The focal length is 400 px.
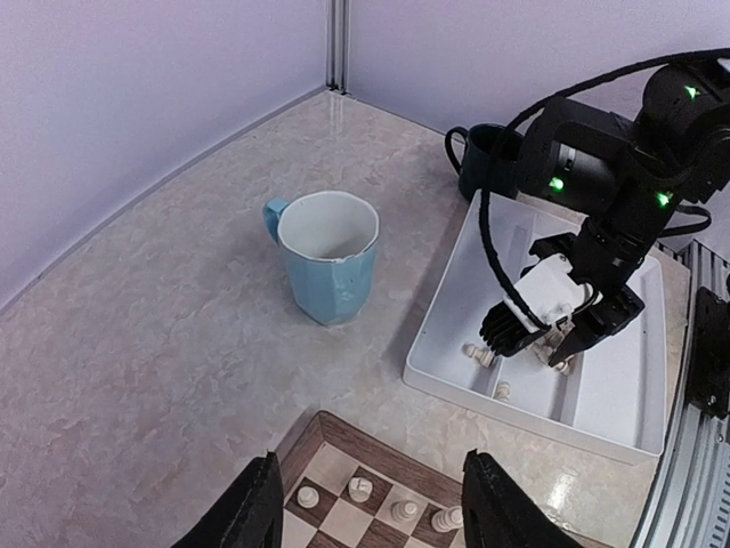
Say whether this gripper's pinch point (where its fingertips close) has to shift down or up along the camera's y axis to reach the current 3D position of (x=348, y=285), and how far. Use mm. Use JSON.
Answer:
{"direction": "up", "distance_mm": 41}

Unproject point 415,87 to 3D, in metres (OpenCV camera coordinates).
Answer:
(0.091, -0.345, 0.687)

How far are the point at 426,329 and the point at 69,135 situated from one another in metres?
0.484

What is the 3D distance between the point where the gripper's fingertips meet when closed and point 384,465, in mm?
217

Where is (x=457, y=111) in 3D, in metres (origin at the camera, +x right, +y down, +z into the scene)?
(0.164, -0.292, 0.671)

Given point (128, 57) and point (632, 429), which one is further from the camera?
point (128, 57)

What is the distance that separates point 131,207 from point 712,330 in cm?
80.1

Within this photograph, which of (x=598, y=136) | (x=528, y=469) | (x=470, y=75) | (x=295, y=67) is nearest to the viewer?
(x=598, y=136)

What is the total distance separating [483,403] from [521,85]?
0.502 meters

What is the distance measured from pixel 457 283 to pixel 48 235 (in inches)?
20.83

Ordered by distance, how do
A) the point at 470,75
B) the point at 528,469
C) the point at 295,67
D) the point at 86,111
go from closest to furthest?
the point at 528,469, the point at 86,111, the point at 470,75, the point at 295,67

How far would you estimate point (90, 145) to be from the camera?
42.1 cm

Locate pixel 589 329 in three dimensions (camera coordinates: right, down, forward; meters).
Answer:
(0.178, 0.044, 0.287)

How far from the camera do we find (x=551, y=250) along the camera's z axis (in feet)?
1.008

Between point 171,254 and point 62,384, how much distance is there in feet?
0.657

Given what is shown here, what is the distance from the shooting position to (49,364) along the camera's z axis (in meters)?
0.338

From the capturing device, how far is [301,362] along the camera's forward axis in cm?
36.8

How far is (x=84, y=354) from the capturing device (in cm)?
35.1

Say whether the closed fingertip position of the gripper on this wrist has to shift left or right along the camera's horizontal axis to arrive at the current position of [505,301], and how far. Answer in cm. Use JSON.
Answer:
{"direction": "right", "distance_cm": 9.9}

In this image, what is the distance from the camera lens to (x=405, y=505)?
0.264 meters

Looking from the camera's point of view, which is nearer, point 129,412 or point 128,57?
point 129,412

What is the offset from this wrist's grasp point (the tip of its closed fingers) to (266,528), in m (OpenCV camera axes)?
(-0.026, 0.011, -0.012)

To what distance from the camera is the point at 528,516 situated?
62 millimetres

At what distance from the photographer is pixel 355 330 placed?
39.3 centimetres

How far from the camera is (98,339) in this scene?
364 mm

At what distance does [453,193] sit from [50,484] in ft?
1.918
